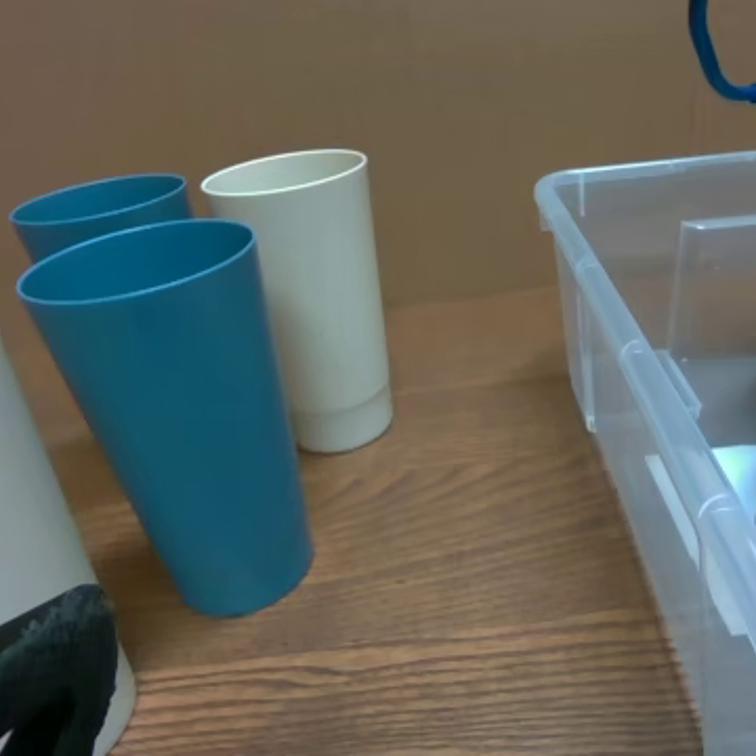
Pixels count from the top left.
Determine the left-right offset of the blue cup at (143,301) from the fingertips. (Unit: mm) left: 105
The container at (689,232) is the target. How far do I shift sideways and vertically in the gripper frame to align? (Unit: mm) right: 149, down: 34
